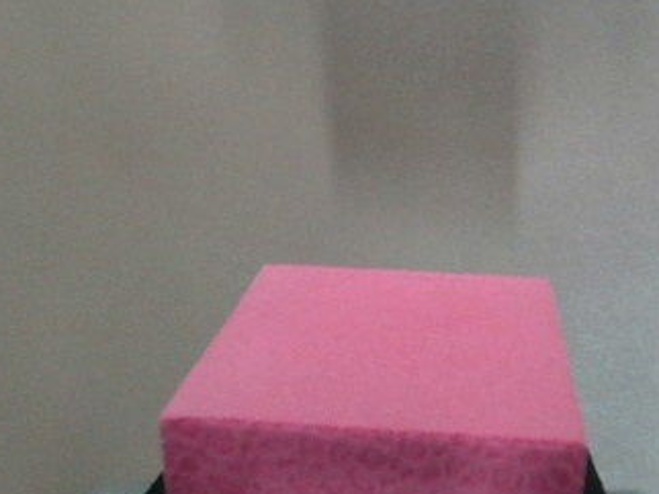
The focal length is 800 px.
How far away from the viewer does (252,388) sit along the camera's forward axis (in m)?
0.12

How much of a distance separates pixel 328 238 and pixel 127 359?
9.5cm

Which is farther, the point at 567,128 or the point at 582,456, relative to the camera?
the point at 567,128

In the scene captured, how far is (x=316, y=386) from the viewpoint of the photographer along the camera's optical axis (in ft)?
0.41

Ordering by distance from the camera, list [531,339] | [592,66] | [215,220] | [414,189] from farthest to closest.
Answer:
[215,220] → [414,189] → [592,66] → [531,339]

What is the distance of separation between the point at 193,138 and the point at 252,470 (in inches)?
7.40

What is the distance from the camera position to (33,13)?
29.3cm

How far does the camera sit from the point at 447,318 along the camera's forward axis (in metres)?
0.15

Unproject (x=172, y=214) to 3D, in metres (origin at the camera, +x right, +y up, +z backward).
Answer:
(-0.056, 0.013, -0.299)

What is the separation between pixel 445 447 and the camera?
111 millimetres

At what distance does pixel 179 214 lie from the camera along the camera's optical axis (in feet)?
0.98

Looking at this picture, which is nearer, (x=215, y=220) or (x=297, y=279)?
(x=297, y=279)

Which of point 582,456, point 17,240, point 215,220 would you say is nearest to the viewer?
point 582,456

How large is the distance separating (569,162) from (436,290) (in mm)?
115

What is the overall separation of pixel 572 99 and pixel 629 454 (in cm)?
12.7

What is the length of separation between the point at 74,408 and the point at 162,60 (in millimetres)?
143

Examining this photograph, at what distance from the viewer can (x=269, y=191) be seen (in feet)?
0.94

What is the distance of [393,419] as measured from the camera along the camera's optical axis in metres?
0.12

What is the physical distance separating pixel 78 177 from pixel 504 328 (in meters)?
0.21

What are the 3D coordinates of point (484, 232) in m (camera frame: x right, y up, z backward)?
(0.053, 0.005, -0.268)

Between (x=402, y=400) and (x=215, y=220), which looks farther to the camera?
(x=215, y=220)

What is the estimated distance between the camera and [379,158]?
0.889 feet

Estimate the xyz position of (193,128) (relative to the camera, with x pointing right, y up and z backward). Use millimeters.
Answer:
(-47, 43, -287)
